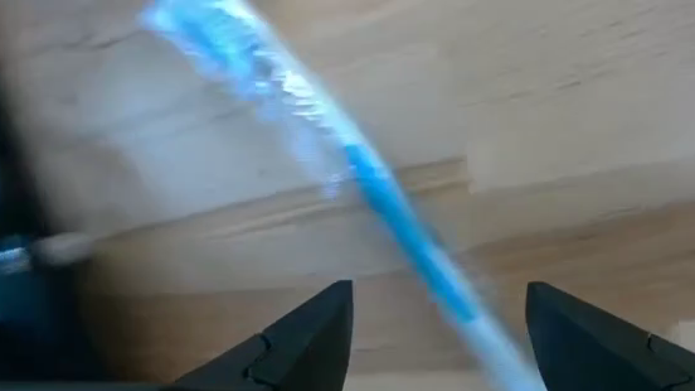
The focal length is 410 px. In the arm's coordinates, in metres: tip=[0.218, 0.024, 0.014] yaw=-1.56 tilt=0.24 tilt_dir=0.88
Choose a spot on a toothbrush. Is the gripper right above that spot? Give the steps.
Toothbrush: pixel (222, 32)
Where the gripper would land: (442, 280)
Gap right in the image ≈ -0.069 m
Gap up in the image ≈ 0.076 m
Image right, in the arm's axes = (cos(yaw), sin(yaw)) = (cos(-1.56), sin(-1.56)) = (0.011, -1.000)
Image up, in the arm's axes = (-sin(yaw), cos(yaw)) = (1.000, 0.011)
Move = gap right × image right + gap up × image up = -0.069 × (0.011, -1.000) + 0.076 × (1.000, 0.011) = (0.075, 0.070) m
New position = tip + move = (0.218, 0.024) + (0.075, 0.070) = (0.293, 0.094) m
Length of the move = √(0.075² + 0.070²) = 0.103 m
Lined up (within 0.02 m)? 0.103 ≥ 0.02, so no
